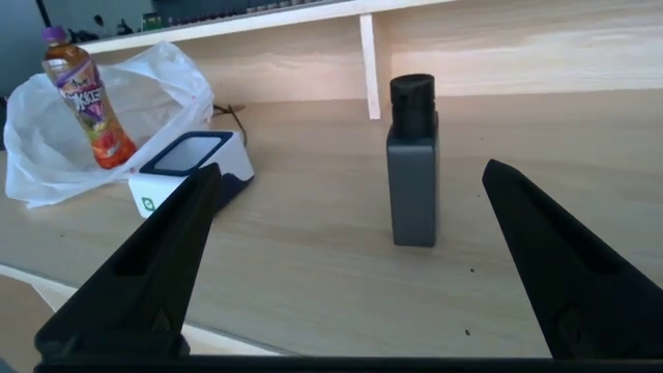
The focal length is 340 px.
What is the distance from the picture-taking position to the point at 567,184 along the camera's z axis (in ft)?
1.103

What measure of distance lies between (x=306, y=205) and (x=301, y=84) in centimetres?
38.4

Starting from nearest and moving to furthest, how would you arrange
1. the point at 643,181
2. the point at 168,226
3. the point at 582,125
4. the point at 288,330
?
the point at 168,226 < the point at 288,330 < the point at 643,181 < the point at 582,125

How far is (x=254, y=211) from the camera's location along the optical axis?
39.4cm

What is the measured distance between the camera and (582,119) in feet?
1.418

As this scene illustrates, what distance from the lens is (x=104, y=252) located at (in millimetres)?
377

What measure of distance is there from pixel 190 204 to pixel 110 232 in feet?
1.264

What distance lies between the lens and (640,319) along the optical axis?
66 mm

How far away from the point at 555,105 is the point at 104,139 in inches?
27.47

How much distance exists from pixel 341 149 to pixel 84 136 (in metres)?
0.485

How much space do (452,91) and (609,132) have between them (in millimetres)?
228

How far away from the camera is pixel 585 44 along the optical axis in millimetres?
461

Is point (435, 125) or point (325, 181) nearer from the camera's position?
point (435, 125)

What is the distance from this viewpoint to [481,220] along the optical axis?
316 mm

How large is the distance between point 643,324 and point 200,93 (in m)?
0.575

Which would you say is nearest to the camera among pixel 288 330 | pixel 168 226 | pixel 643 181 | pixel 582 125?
pixel 168 226

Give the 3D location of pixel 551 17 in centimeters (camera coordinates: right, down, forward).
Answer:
(30.0, -23.0, 45.9)

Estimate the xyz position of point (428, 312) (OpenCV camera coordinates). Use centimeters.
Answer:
(7.1, 9.2, 24.8)

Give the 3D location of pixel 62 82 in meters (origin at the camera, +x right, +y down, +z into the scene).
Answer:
(-0.406, -0.157, 0.510)

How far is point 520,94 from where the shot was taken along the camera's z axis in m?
0.525

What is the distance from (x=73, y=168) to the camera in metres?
0.586

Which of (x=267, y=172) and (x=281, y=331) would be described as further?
(x=267, y=172)
